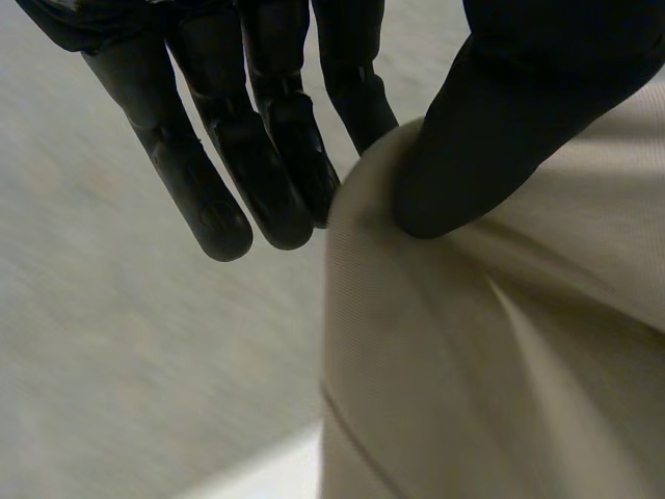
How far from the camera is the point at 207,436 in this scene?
516 millimetres

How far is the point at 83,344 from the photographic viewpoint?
48.7 centimetres

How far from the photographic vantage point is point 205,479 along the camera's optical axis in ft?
1.68

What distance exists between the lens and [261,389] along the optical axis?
535 millimetres

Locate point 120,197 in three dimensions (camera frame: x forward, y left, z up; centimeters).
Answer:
(50.5, 26.6, 7.0)

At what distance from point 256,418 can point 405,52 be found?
564 millimetres

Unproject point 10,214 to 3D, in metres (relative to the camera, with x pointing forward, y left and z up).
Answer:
(0.475, 0.379, 0.045)

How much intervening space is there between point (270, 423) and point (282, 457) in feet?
0.15

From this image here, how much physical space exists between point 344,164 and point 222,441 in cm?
40.3

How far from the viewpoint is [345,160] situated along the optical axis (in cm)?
57.9

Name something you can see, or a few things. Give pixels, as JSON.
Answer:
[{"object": "cloth", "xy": [499, 355]}]

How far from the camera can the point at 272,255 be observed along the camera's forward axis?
0.55 meters

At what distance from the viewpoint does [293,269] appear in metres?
0.55

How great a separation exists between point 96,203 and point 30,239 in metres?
0.08

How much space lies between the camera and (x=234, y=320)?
531 millimetres
